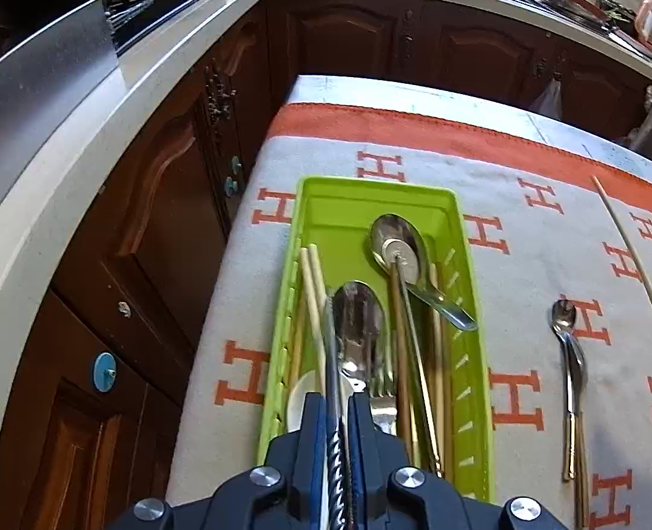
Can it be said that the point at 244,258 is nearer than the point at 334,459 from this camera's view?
No

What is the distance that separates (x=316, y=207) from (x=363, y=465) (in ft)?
0.750

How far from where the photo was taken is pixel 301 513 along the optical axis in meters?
0.070

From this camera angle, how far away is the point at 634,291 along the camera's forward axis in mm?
281

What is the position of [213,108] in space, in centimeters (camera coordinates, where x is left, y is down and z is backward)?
(17.1, -24.5, -52.2)

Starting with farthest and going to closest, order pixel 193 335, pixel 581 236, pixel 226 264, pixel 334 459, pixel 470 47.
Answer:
pixel 470 47
pixel 193 335
pixel 581 236
pixel 226 264
pixel 334 459

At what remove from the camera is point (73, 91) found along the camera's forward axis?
25.6cm

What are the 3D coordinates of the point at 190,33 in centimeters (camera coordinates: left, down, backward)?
(16.3, -28.9, -37.1)

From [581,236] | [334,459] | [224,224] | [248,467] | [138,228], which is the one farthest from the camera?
[224,224]

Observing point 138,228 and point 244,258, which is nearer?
point 244,258

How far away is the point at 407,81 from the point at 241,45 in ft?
1.477

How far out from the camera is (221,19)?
0.441 meters

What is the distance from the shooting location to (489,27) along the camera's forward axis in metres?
0.724

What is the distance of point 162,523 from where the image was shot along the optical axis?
0.058 metres

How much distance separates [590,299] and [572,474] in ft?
0.522

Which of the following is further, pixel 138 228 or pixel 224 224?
pixel 224 224

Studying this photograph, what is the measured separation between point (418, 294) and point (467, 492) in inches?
5.28

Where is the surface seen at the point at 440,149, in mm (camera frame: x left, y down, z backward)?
(-124, -128, -382)

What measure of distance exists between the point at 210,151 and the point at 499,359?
1.647ft

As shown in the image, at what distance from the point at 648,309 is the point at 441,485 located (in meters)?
0.356

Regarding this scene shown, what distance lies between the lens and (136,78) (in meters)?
0.292

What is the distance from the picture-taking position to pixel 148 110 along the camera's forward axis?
0.306 meters

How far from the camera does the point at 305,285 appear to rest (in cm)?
23.8
